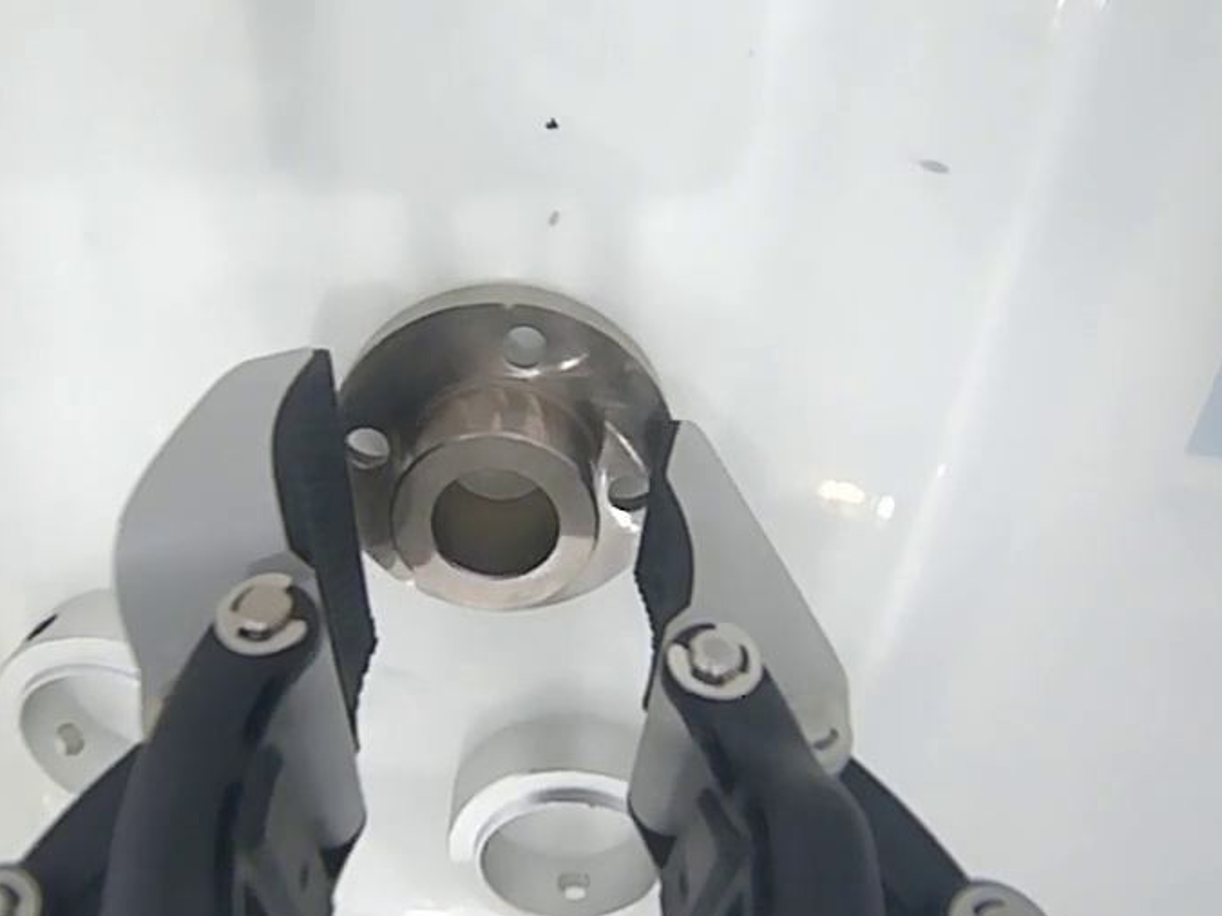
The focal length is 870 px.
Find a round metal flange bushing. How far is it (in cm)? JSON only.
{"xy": [496, 417], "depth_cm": 12.1}
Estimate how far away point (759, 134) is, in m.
0.120
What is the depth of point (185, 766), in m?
0.076
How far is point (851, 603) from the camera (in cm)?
15.5
